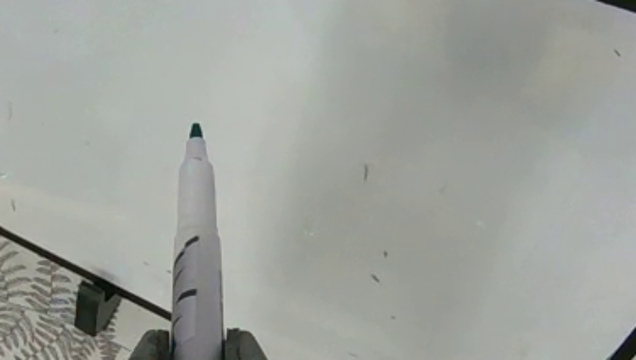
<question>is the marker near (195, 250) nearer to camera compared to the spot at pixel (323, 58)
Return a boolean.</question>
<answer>true</answer>
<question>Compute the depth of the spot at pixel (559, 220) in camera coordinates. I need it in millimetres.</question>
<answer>281 mm</answer>
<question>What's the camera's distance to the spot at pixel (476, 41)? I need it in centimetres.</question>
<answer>24.7 cm</answer>
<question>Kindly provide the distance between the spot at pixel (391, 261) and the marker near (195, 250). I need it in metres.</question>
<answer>0.168 m</answer>
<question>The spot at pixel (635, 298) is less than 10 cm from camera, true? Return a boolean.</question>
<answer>false</answer>
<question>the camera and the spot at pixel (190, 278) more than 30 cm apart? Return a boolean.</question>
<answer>false</answer>
